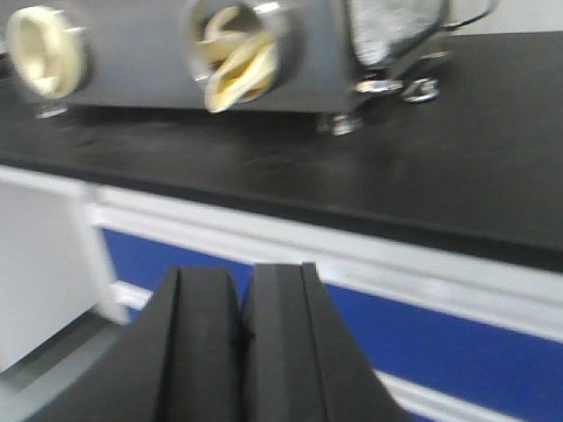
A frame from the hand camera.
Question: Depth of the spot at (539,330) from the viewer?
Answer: around 52.5 centimetres

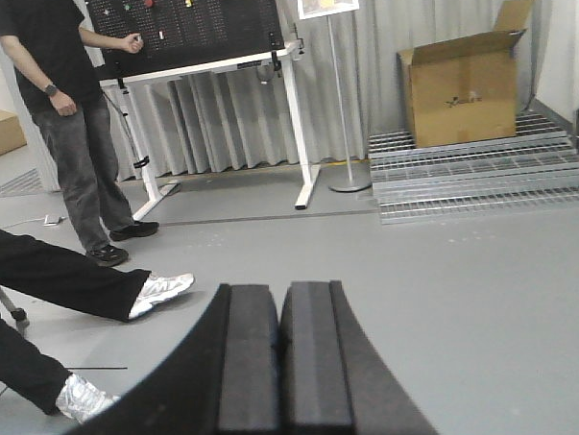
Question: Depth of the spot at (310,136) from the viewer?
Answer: around 311.9 centimetres

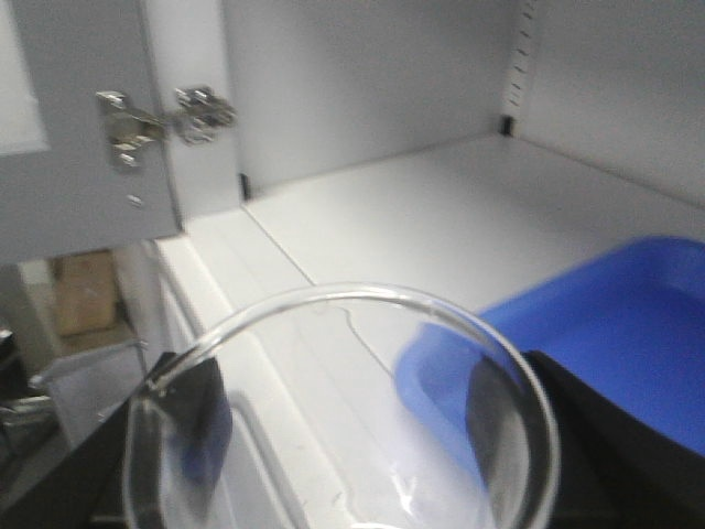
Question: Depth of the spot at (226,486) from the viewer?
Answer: around 30.1 centimetres

